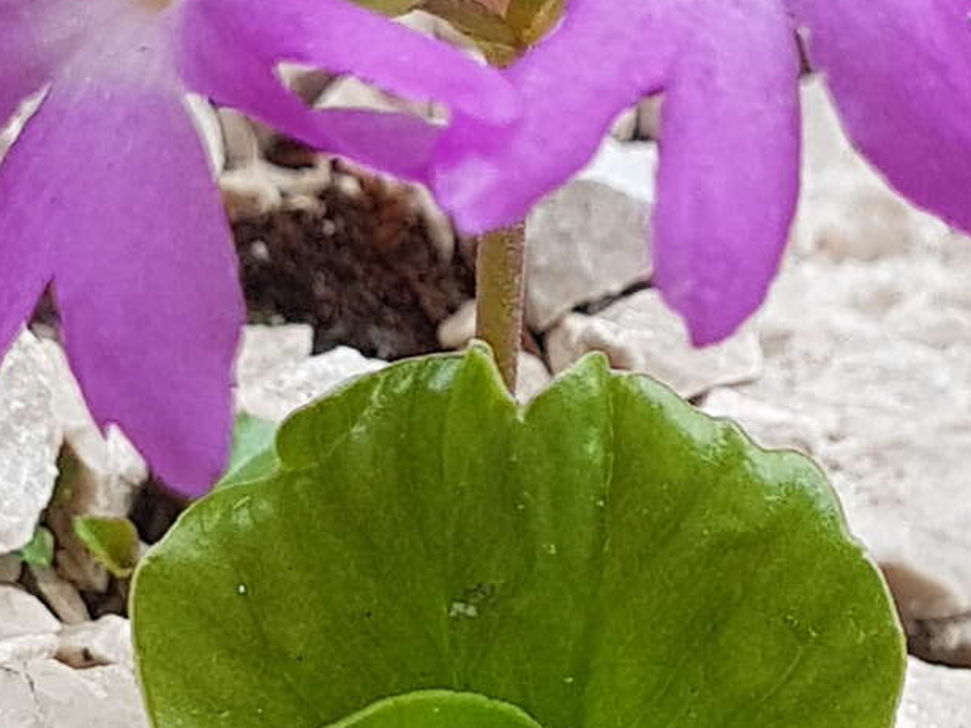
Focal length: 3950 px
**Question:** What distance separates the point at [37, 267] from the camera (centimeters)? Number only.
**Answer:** 10.6

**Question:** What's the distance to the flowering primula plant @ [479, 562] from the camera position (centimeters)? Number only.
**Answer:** 11.9

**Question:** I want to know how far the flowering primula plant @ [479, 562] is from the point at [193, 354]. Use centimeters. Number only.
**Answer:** 1.9

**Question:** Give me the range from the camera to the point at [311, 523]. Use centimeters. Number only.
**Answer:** 11.8

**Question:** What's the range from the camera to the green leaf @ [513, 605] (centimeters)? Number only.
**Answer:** 11.9

